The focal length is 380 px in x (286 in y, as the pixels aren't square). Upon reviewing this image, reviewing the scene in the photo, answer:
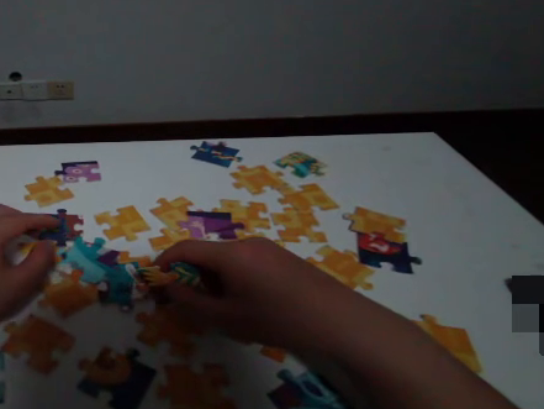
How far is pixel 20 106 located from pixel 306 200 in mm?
1063

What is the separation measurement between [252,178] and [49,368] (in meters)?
0.337

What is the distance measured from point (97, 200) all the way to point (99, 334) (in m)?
0.181

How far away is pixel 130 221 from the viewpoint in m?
0.383

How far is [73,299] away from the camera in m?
0.304

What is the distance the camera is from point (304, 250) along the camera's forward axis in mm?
431

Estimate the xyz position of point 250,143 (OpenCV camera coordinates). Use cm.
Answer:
(-2.4, -10.1, 52.9)

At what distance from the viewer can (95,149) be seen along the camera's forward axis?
1.466 ft

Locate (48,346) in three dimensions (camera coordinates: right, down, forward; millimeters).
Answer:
(-162, 154, 270)

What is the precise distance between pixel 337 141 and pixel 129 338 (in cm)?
41.4

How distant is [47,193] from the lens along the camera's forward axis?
0.371m

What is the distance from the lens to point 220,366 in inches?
12.52

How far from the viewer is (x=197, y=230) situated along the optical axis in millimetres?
402

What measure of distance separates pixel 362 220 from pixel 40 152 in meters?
0.366

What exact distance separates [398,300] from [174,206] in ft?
0.714

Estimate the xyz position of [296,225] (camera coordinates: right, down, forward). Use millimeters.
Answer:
(21, 28, 450)

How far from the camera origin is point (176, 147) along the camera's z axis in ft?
1.603

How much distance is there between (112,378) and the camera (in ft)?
0.909
